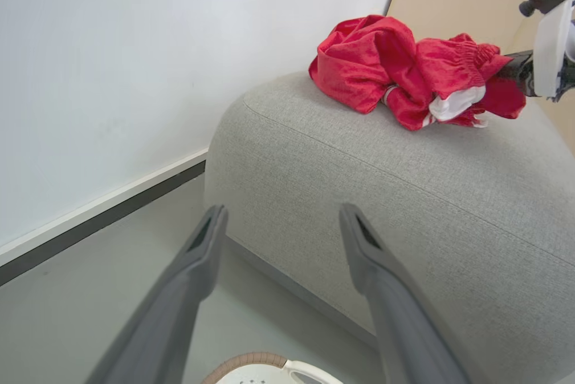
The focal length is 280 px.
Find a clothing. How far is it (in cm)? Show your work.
Position in the image: (429, 76)
Edges: (317, 55), (524, 101)
Size in the image = √((524 - 317)² + (101 - 55)²) = 212 px
Actual size ≈ 25.9 cm
Distance from the camera = focal length × actual size / size in the image = 280 × 25.9 / 212 = 34.2 cm
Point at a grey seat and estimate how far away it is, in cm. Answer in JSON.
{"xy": [474, 197], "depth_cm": 29.6}
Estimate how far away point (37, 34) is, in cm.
33.6
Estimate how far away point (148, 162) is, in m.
0.60
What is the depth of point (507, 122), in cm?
41.9
